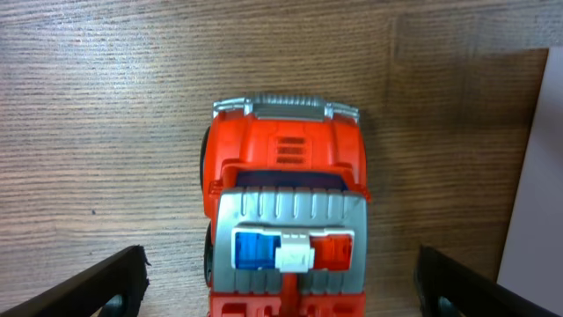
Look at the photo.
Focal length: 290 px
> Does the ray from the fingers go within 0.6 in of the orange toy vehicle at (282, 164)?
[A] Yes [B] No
[B] No
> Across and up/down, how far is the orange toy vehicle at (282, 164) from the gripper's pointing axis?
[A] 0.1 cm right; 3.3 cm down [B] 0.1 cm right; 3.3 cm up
[B] 0.1 cm right; 3.3 cm up
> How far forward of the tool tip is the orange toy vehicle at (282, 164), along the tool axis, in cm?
0.7 cm
